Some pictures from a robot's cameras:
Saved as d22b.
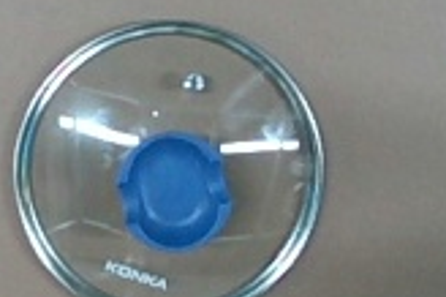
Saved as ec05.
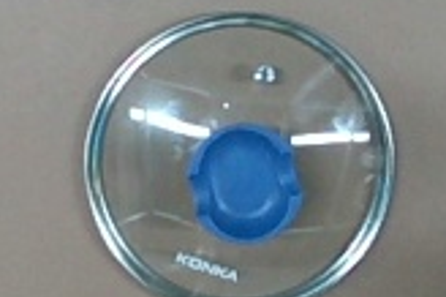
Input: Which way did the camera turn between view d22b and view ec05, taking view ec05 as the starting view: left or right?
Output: Right.
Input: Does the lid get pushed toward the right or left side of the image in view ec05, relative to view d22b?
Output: Right.
